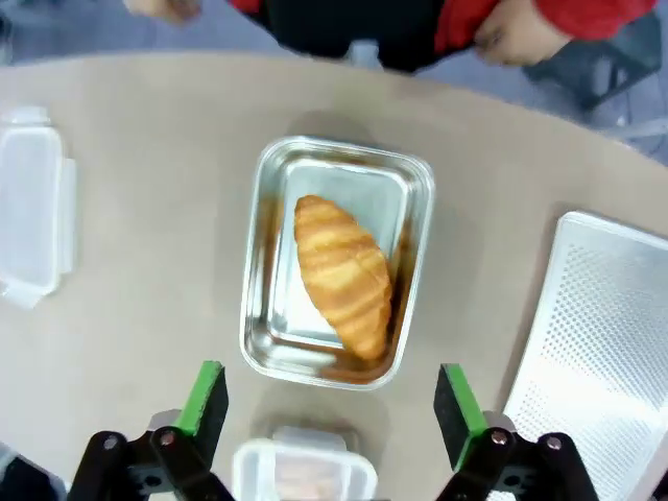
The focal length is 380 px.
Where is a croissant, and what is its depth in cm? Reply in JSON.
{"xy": [341, 261], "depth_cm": 28.0}
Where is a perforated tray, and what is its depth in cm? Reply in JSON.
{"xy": [592, 376], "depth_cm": 33.8}
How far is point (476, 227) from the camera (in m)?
0.314
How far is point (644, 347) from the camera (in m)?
0.329
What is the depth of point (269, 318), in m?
0.332
